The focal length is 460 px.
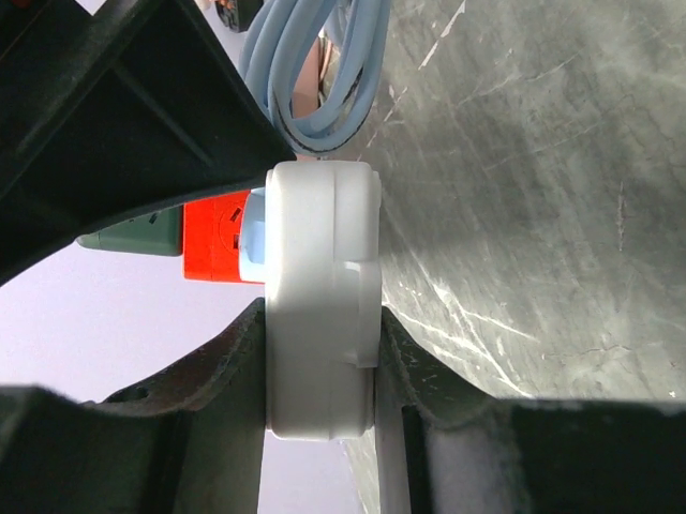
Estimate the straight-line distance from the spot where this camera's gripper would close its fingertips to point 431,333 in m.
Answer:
0.160

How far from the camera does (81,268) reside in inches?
24.82

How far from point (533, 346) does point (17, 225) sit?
0.606 feet

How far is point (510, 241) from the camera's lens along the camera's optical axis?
0.194 meters

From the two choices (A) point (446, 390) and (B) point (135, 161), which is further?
(B) point (135, 161)

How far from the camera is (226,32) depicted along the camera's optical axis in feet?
2.430

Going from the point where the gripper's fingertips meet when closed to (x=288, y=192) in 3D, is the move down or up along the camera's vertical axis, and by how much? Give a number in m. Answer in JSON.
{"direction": "up", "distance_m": 0.035}

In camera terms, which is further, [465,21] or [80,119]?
[465,21]

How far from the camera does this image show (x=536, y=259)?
0.593 feet

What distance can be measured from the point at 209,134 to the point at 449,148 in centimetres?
12.8

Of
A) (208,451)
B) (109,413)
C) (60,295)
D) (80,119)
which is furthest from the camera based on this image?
(60,295)

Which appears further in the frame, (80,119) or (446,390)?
(80,119)

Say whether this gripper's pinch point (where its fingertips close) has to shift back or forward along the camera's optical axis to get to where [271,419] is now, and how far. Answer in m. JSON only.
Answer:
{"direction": "back", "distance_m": 0.026}

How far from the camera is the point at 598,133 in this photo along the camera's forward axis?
14.1 centimetres

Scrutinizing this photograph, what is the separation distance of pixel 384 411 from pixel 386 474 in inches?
0.53

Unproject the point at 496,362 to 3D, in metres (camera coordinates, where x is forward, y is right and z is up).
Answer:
(0.226, 0.076, -0.052)

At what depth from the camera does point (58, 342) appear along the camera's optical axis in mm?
607

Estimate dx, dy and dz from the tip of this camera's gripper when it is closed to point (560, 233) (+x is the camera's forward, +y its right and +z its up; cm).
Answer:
(1.7, 8.4, 2.7)

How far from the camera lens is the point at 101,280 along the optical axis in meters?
0.634

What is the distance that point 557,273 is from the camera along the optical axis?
17.1 cm

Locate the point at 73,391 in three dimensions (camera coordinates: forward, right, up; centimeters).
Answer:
(60.1, -35.2, -17.6)

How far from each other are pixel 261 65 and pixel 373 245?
8.4cm

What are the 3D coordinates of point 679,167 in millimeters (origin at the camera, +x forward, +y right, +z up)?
(119, 88, 23)

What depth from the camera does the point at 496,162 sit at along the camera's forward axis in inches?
7.60

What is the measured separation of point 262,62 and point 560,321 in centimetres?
14.5

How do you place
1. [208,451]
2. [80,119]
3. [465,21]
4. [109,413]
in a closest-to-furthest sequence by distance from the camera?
[109,413] < [208,451] < [80,119] < [465,21]

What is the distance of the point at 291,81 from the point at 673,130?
4.63 inches
